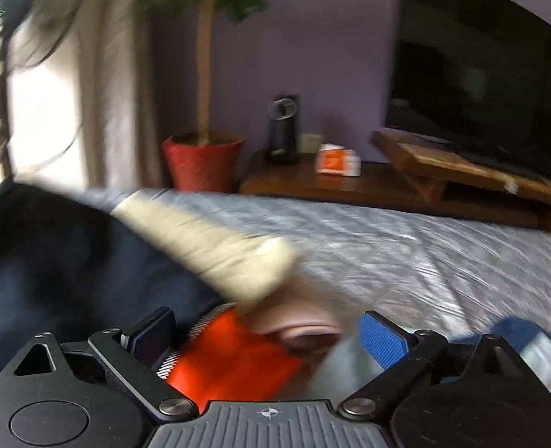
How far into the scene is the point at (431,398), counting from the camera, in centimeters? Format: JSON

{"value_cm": 4.8}

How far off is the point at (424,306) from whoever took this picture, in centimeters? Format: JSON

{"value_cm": 20.9}

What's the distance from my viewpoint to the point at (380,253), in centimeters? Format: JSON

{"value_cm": 27.8}

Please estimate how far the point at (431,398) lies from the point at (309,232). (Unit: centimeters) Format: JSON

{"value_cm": 25.8}

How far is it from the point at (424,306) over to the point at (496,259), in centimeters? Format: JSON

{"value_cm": 18.1}

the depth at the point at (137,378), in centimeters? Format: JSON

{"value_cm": 5.9}

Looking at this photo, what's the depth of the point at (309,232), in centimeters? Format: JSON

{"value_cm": 30.5}

